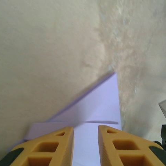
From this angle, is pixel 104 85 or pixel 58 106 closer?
pixel 58 106

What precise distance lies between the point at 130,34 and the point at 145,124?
156mm

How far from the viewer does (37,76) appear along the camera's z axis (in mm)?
71

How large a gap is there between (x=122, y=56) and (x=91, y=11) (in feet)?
0.178

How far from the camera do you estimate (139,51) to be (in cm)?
15.1

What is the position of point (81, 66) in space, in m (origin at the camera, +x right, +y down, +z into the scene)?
(-0.001, -0.011, 0.092)

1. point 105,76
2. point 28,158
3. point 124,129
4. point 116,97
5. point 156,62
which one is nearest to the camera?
point 28,158

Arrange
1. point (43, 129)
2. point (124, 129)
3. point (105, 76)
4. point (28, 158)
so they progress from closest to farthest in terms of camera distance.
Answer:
1. point (28, 158)
2. point (43, 129)
3. point (105, 76)
4. point (124, 129)

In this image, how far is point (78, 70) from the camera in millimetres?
91

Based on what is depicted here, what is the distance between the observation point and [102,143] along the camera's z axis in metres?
0.076

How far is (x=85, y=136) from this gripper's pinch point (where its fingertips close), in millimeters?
19

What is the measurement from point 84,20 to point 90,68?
33mm

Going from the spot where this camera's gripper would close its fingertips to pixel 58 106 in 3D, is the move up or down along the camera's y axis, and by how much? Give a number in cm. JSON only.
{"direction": "up", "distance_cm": 1.9}

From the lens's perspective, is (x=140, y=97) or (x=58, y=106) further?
(x=140, y=97)

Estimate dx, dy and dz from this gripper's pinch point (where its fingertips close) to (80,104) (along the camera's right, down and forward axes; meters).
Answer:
(-0.003, -0.018, 0.005)

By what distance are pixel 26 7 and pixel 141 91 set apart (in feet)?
0.533

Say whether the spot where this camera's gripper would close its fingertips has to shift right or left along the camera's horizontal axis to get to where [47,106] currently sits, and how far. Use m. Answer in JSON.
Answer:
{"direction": "left", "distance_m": 0.022}

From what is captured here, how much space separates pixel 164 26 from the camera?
197 mm

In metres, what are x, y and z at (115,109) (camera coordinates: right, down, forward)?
(0.033, 0.027, 0.137)

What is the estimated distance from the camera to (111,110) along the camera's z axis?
0.434 ft

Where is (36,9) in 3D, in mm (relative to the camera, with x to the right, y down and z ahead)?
(-23, -35, 64)

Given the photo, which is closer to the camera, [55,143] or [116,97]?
[55,143]

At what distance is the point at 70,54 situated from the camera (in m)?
0.084

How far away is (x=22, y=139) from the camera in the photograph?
7.2cm

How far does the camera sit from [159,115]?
0.896ft

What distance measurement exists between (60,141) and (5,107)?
3.2 cm

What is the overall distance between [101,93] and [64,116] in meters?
0.039
